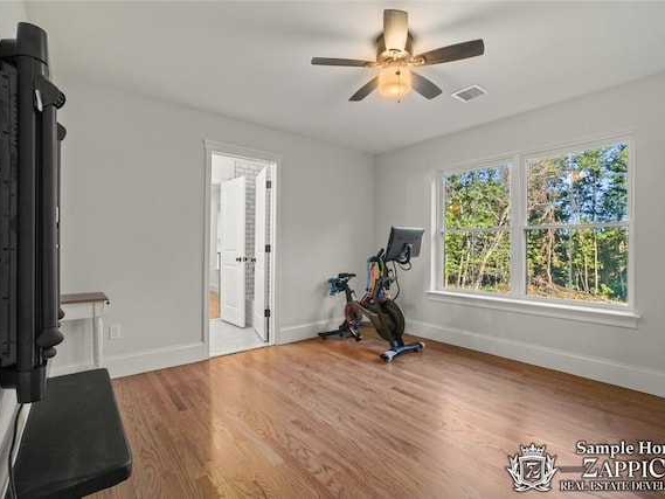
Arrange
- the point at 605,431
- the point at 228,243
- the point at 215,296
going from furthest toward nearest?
1. the point at 215,296
2. the point at 228,243
3. the point at 605,431

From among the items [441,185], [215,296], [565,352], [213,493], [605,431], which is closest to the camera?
[213,493]

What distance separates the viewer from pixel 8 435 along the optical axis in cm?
107

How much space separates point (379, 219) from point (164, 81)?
3.20 metres

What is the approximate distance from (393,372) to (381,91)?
7.96 feet

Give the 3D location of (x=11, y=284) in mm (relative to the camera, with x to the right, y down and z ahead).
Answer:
(-788, 86, 916)

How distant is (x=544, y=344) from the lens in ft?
11.3

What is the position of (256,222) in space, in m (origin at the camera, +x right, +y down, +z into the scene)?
(-0.99, -0.36, 4.76)

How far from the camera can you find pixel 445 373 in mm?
3306

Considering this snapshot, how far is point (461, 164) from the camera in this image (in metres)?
4.23

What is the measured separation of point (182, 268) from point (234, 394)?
55.2 inches

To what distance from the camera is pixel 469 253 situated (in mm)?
4245

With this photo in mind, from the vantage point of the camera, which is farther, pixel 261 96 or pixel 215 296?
pixel 215 296

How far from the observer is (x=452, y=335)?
13.9 ft

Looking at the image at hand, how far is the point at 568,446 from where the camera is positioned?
82.3 inches

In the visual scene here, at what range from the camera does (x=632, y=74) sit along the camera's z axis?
109 inches

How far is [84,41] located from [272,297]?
288 centimetres

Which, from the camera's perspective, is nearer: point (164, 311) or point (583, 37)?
point (583, 37)

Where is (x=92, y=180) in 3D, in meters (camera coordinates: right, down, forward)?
(-2.04, -0.59, 3.15)

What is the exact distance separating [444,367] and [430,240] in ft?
5.48

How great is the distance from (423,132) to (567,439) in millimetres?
3362

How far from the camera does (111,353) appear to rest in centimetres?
323

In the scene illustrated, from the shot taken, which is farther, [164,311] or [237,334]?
[237,334]
